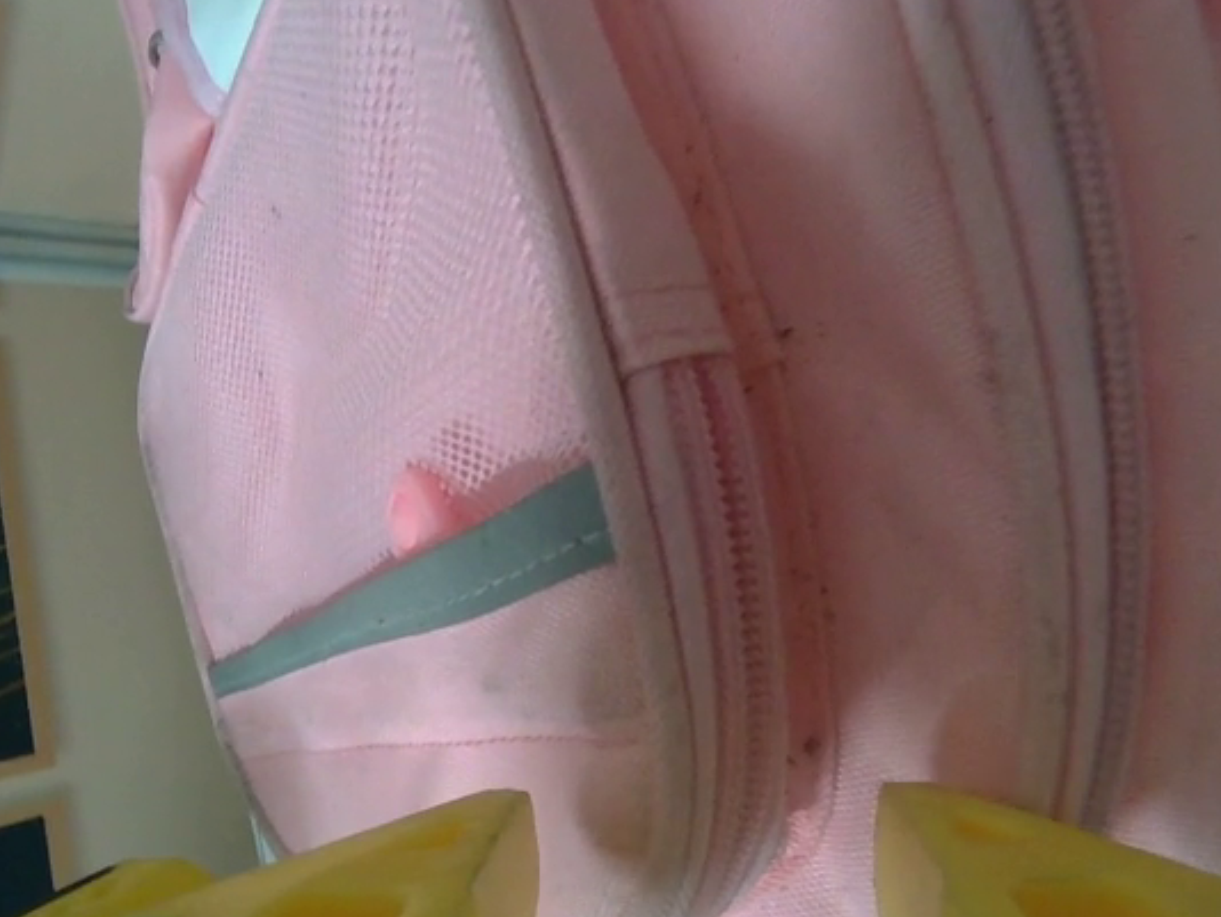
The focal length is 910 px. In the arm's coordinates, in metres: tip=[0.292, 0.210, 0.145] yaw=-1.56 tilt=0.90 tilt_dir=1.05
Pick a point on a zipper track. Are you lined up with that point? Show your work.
Zipper track: at (1059, 60)
Going straight down, the gripper lands at: (705, 832)
Error right in the image ≈ 0.028 m
Error up in the image ≈ 0.074 m
Image right, in the arm's axes = (cos(yaw), sin(yaw)) = (cos(-1.56), sin(-1.56)) = (0.011, -1.000)
Image up, in the arm's axes = (-sin(yaw), cos(yaw)) = (1.000, 0.011)
Move = error right * image right + error up * image up = 0.028 * (0.011, -1.000) + 0.074 * (1.000, 0.011) = (0.074, -0.027) m
Target = tip + move = (0.292, 0.210) + (0.074, -0.027) = (0.366, 0.183) m
Distance to move = sqrt(0.074^2 + (-0.027)^2) = 0.079 m
Lined up (within 0.02 m)? 0.079 >= 0.02, so no
